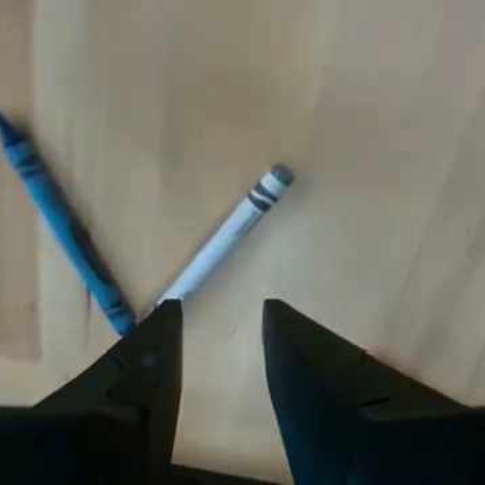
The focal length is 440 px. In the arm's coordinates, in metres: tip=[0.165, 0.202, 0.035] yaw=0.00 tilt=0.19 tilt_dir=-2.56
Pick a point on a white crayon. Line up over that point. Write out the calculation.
White crayon: pixel (225, 239)
Where the gripper would land: (238, 243)
Offset right in the picture ≈ -0.005 m
Offset up in the picture ≈ 0.002 m
Picture right, in the arm's axes = (cos(yaw), sin(yaw)) = (cos(0.00), sin(0.00)) = (1.000, 0.000)
Picture up, in the arm's axes = (-sin(yaw), cos(yaw)) = (0.000, 1.000)
Move = offset right · picture right + offset up · picture up = -0.005 · (1.000, 0.000) + 0.002 · (0.000, 1.000) = (-0.005, 0.002) m
Target = tip + move = (0.165, 0.202) + (-0.005, 0.002) = (0.160, 0.204) m
Distance to move = √((-0.005)² + 0.002²) = 0.005 m
Lined up to begin with (within 0.02 m)? 0.005 < 0.02, so yes
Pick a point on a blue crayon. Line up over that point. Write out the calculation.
Blue crayon: pixel (59, 222)
Where the gripper would land: (238, 243)
Offset right in the picture ≈ -0.063 m
Offset up in the picture ≈ 0.005 m
Picture right, in the arm's axes = (cos(yaw), sin(yaw)) = (cos(0.00), sin(0.00)) = (1.000, 0.000)
Picture up, in the arm's axes = (-sin(yaw), cos(yaw)) = (0.000, 1.000)
Move = offset right · picture right + offset up · picture up = -0.063 · (1.000, 0.000) + 0.005 · (0.000, 1.000) = (-0.063, 0.005) m
Target = tip + move = (0.165, 0.202) + (-0.063, 0.005) = (0.102, 0.207) m
Distance to move = √((-0.063)² + 0.005²) = 0.063 m
Lined up to begin with (within 0.02 m)? 0.063 ≥ 0.02, so no
